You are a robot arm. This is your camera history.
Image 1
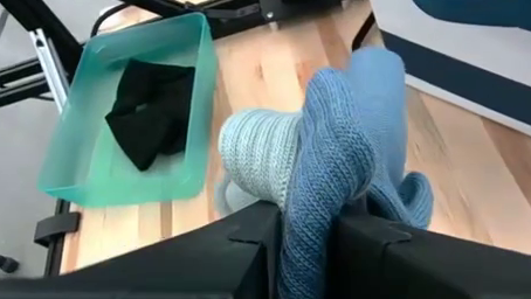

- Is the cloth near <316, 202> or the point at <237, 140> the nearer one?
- The cloth near <316, 202>.
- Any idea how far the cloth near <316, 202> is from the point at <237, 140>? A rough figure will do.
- 3 centimetres.
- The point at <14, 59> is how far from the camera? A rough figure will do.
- 223 centimetres.
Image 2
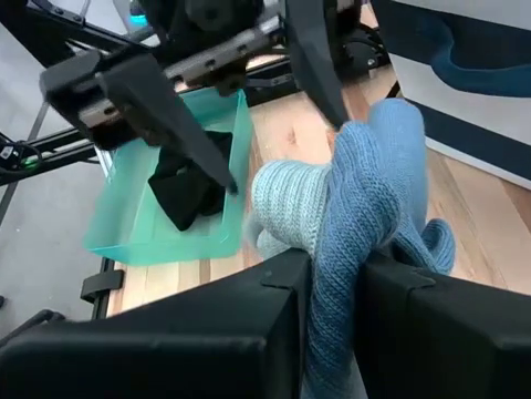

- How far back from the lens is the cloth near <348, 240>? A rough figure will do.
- 9 centimetres.
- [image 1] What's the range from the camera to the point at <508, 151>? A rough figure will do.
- 38 centimetres.
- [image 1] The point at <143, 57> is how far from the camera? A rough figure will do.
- 57 centimetres.
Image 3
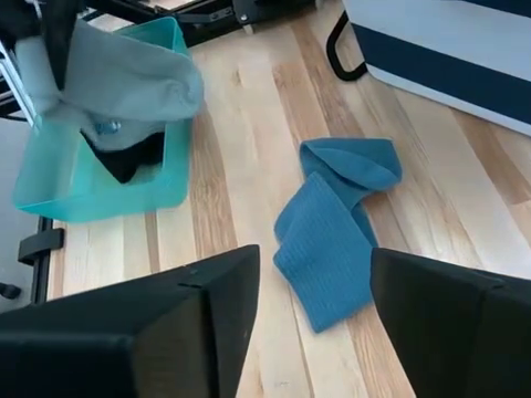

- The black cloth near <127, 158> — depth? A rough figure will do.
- 44 centimetres.
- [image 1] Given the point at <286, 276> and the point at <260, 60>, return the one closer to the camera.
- The point at <286, 276>.
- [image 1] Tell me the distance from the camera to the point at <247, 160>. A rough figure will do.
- 10 centimetres.
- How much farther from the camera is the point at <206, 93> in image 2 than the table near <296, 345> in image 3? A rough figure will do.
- 23 centimetres.
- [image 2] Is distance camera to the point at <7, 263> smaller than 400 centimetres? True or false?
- True.
